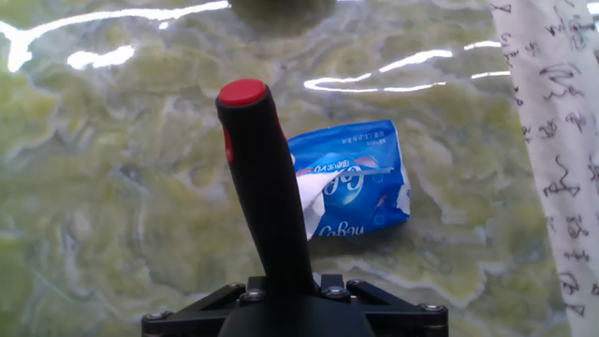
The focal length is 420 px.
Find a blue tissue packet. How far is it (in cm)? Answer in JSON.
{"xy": [354, 149], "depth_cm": 40.6}
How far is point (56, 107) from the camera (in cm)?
50.3
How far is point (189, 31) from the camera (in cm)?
50.6
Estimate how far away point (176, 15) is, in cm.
51.3
